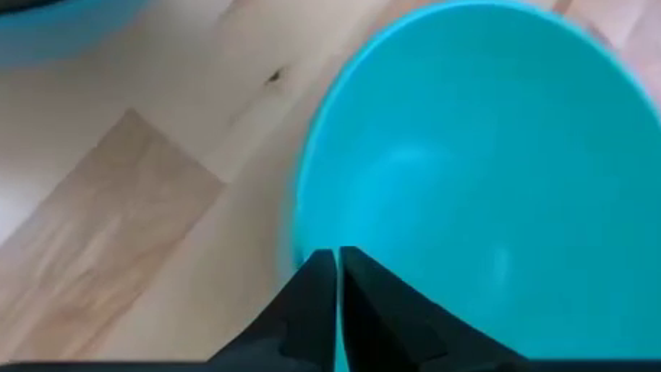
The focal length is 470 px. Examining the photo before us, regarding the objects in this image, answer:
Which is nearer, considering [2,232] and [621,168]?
[2,232]

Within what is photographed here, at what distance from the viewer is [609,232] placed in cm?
18.5

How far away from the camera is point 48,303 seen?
146 millimetres

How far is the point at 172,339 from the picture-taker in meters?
0.161

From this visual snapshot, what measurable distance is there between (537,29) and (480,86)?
1.00 inches

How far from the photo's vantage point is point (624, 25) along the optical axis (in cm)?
29.6

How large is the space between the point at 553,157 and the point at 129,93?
0.163 metres

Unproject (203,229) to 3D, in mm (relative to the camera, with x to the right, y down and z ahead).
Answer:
(-48, 16, 172)

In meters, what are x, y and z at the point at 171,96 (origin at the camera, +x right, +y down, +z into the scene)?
(-0.061, -0.034, 0.174)

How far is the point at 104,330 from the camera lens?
0.500 ft

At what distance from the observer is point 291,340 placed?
0.206ft

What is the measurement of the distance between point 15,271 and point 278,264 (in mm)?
91

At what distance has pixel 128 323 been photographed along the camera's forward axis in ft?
0.511

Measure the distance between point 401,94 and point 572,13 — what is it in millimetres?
172

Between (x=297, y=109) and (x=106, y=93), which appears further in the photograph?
(x=297, y=109)

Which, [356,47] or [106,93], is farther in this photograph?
[356,47]

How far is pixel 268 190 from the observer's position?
18.5cm

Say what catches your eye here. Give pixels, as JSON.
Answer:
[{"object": "cyan-blue bowl", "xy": [13, 22]}]
